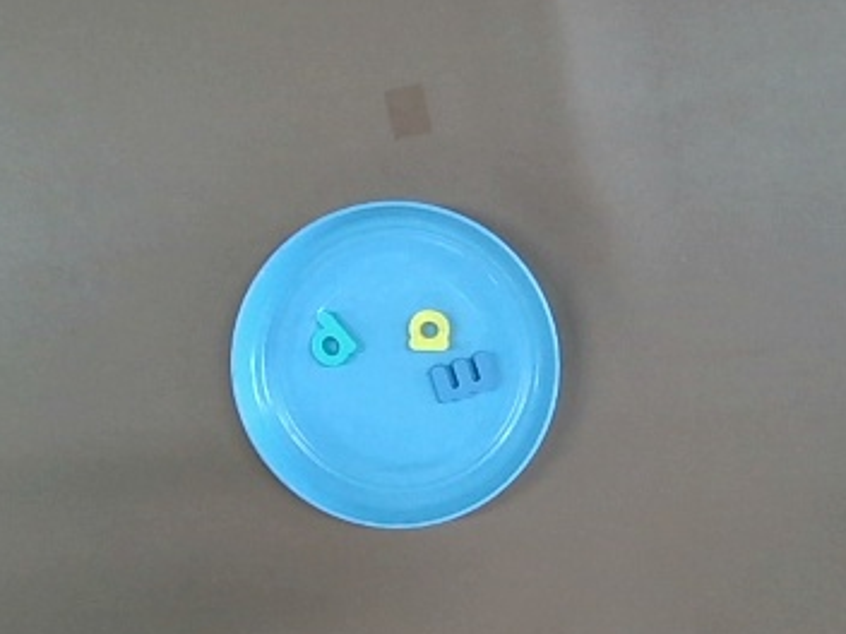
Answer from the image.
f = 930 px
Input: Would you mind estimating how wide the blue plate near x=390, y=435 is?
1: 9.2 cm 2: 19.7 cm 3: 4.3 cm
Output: 2: 19.7 cm
